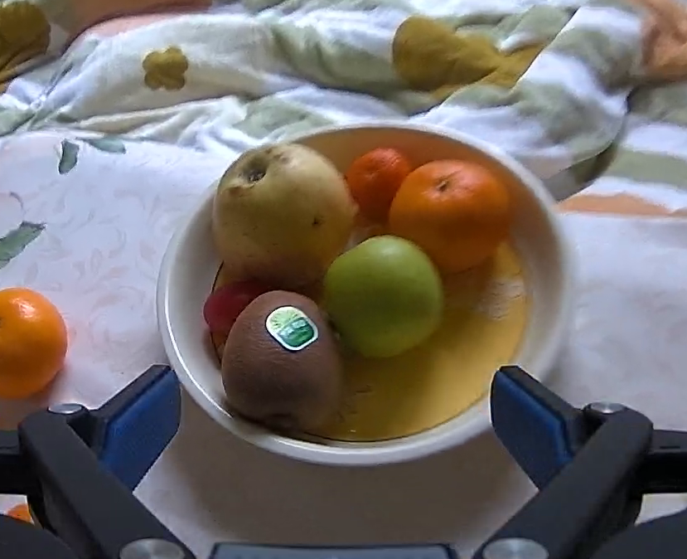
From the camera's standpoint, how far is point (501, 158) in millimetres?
313

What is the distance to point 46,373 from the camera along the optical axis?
0.944 feet

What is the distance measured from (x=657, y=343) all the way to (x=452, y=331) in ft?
0.343

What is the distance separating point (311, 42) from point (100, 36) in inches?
12.84

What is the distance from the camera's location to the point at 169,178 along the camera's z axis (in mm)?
388

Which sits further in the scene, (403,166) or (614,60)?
(614,60)

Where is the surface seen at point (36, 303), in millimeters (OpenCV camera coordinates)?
(-157, 15, 289)

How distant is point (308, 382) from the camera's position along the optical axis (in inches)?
9.53

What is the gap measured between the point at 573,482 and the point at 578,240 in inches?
10.91

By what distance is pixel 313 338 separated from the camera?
25.0 centimetres

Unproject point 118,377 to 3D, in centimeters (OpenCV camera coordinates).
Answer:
(-11.5, 5.2, 30.2)

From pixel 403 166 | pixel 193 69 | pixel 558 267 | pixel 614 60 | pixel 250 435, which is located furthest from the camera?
pixel 193 69

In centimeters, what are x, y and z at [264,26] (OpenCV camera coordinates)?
(-9.9, -31.9, 73.5)

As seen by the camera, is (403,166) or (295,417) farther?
(403,166)

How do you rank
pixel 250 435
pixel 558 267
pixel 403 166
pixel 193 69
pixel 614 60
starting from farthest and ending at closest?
pixel 193 69 > pixel 614 60 > pixel 403 166 > pixel 558 267 > pixel 250 435

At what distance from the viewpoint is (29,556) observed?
5.4 cm

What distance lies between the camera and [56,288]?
34.2cm

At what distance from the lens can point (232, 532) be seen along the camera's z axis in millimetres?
250

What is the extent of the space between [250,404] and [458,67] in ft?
1.750

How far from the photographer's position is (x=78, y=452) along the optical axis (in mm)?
80

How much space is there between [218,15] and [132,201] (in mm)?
489

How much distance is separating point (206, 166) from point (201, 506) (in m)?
0.227

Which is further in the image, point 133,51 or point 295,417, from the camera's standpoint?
point 133,51
